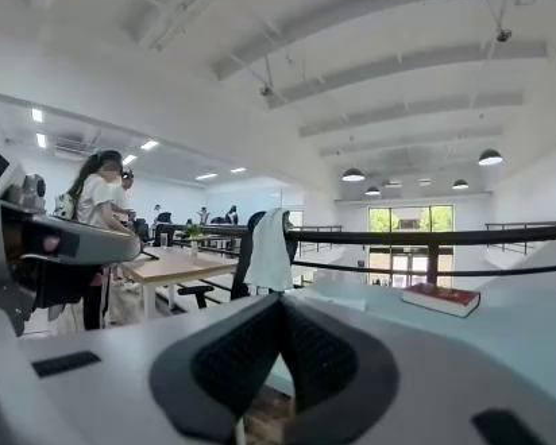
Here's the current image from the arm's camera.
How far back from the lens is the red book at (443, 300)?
I'd say 0.59m.

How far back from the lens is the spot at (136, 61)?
I'd say 1.95m.

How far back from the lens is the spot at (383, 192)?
I'd say 5.95m.

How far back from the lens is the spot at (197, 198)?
I'd say 6.29m.

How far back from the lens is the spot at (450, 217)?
I'd say 4.87m.

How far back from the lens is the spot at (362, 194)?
I'd say 6.29m.

